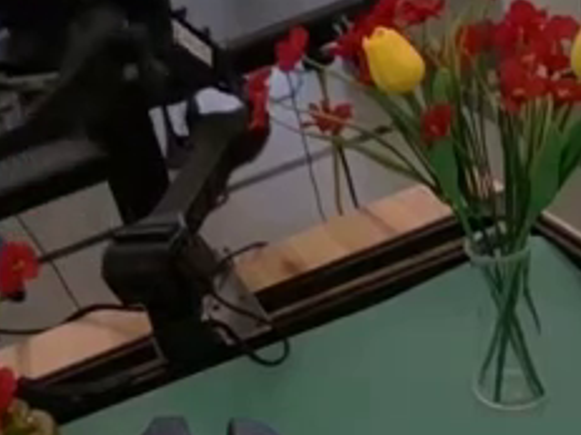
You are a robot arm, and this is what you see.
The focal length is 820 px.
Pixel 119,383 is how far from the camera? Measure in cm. 77.6 cm
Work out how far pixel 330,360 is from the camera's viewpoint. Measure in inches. 30.2 in
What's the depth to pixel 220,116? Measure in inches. 35.2 in
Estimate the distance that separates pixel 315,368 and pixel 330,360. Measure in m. 0.017 m
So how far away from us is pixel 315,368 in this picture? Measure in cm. 76.1 cm
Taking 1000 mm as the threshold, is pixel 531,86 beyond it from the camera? nope
